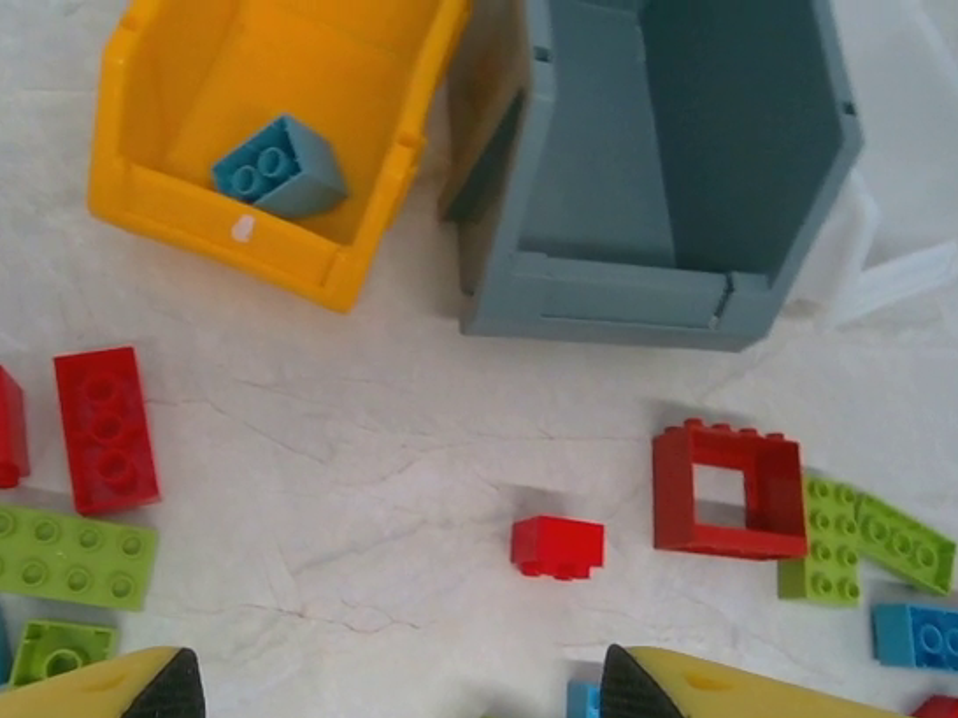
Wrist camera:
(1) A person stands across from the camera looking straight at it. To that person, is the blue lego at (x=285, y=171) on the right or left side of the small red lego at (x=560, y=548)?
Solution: right
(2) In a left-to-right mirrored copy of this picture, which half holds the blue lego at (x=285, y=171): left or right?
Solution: right
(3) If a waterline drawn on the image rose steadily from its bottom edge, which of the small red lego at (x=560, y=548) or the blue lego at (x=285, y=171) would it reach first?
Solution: the small red lego
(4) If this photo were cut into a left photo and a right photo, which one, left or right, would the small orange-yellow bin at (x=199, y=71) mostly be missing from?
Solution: right
